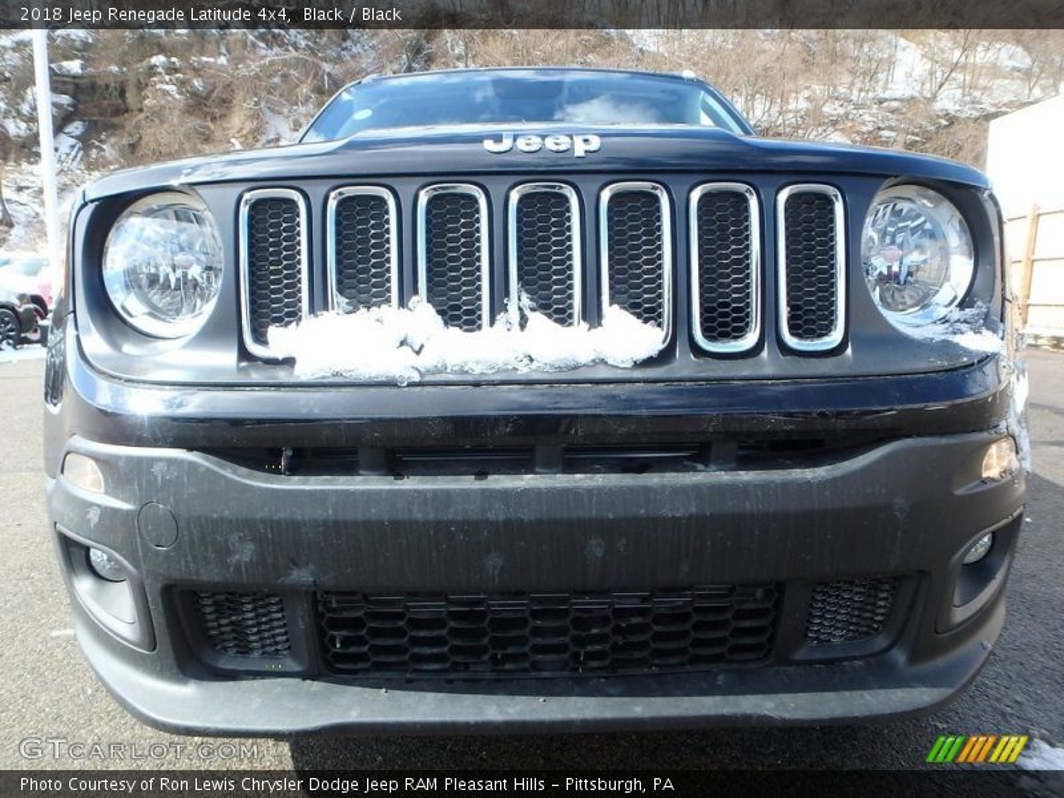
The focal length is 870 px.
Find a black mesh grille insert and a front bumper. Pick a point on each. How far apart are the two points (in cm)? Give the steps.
Black mesh grille insert: pixel (545, 629), depth ≈ 146.7 cm
Front bumper: pixel (540, 552), depth ≈ 135.9 cm
Offset across the image ≈ 14.9 cm
Depth offset = 146.7 - 135.9 = 10.8 cm
Straight-line distance = sqrt(offset across the image^2 + depth offset^2) = sqrt(14.9^2 + 10.8^2) = 18.4 cm
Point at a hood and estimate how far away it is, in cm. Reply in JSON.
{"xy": [471, 157], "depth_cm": 143.8}
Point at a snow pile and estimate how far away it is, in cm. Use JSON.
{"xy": [452, 346], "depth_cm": 141.6}
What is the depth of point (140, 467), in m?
1.384
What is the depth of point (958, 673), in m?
1.510
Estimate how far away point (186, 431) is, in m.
1.375
